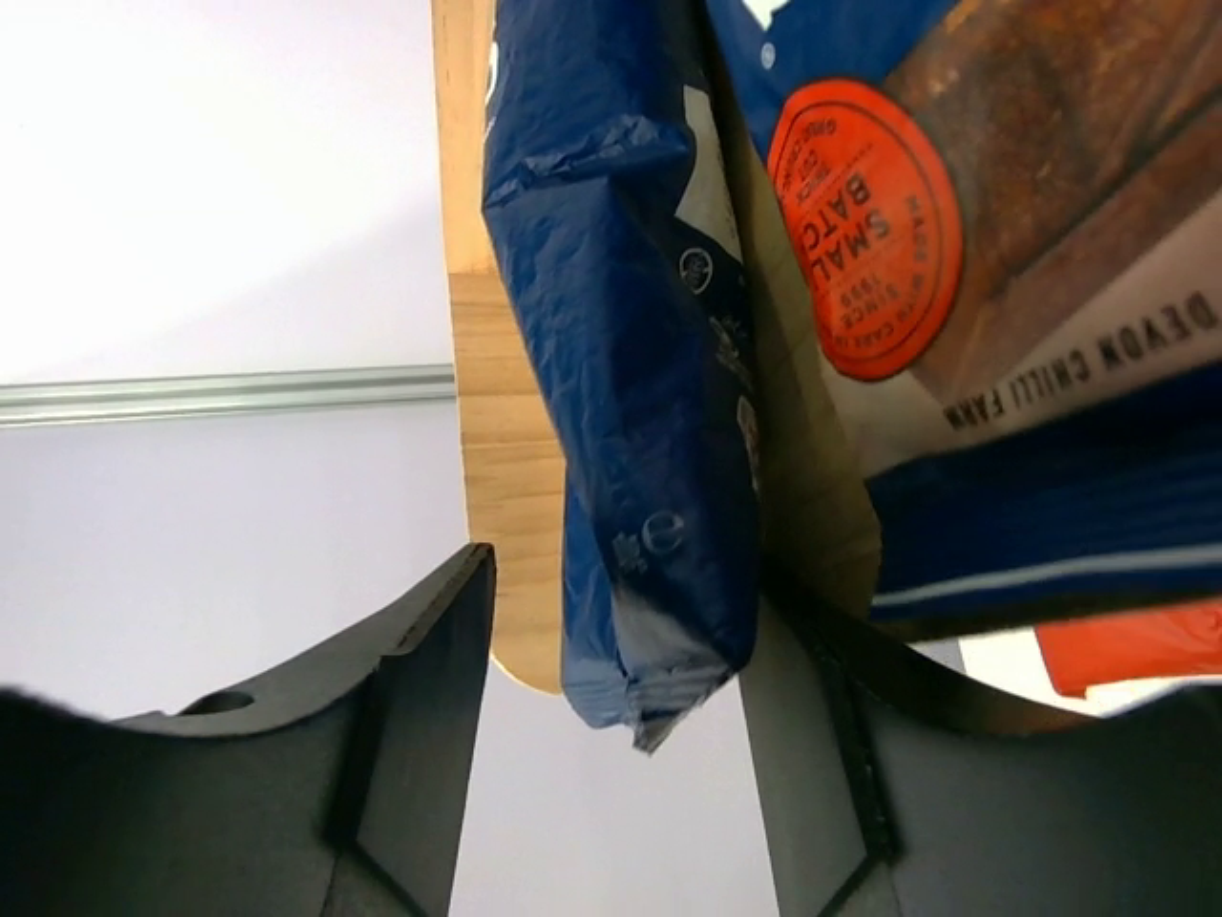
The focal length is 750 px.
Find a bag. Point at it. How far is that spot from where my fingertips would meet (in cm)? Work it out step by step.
Where the fingertips would meet: pixel (609, 564), depth: about 14.9 cm
Bag: pixel (608, 218), depth: about 10.5 cm
Forward = object depth - fingertip depth = 10.5 - 14.9 = -4.4 cm
Right of the fingertips: about 0.0 cm
Down from the fingertips: about -5.4 cm
Straight-line distance = sqrt(forward^2 + right^2 + down^2) = sqrt((-4.4)^2 + 0.0^2 + (-5.4)^2) = 7.0 cm
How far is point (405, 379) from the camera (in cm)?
76.8
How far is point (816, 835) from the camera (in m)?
0.090
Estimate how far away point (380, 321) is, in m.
0.693
